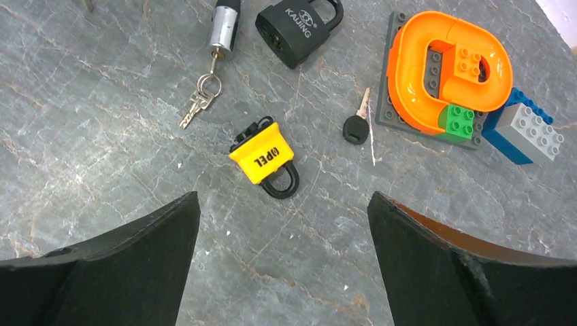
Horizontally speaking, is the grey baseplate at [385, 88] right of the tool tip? yes
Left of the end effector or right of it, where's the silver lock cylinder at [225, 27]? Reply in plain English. The answer is left.
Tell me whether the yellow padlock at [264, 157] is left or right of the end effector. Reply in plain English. Hmm, left.
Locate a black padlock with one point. [300, 27]
